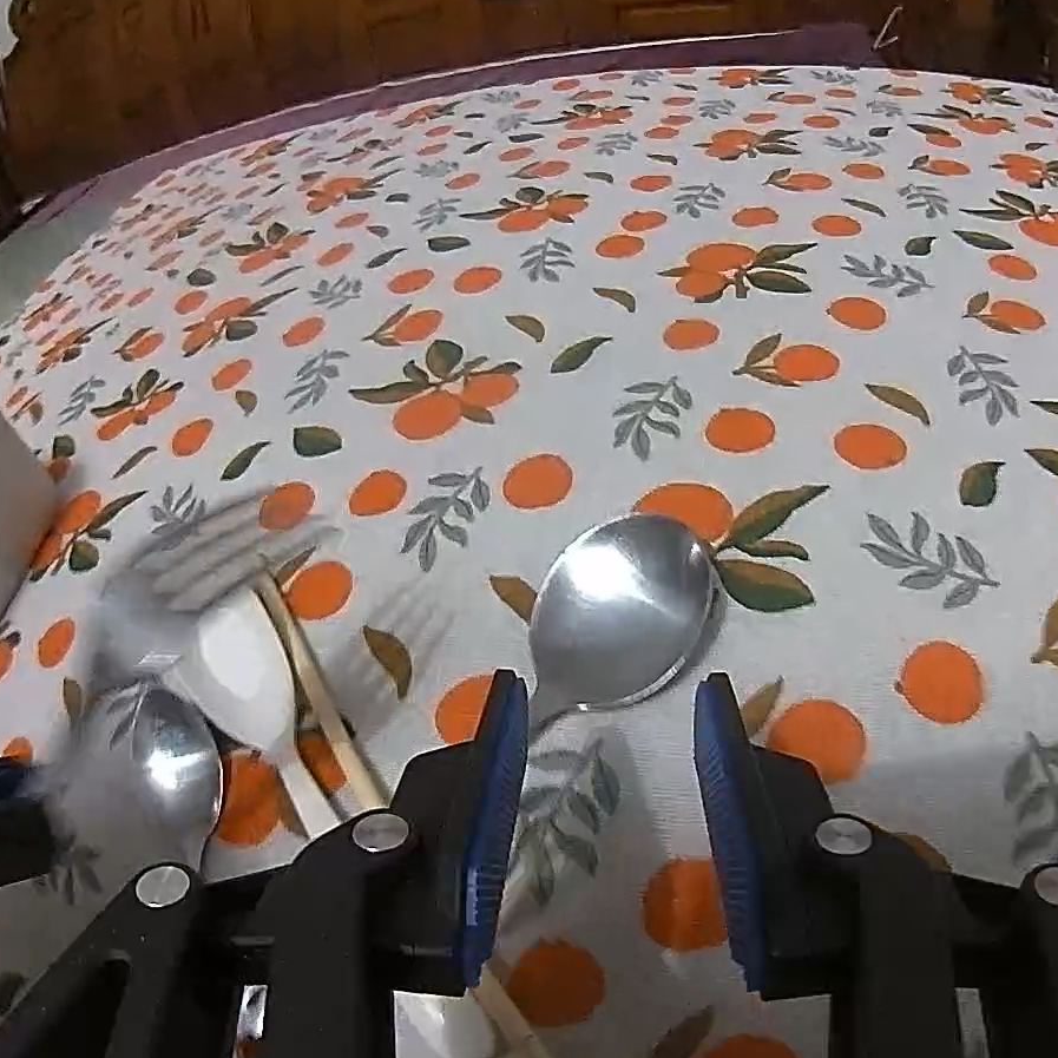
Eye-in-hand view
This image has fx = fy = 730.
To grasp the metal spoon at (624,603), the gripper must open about 5 centimetres.
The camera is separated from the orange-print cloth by 17 centimetres.
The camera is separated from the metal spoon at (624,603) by 17 centimetres.
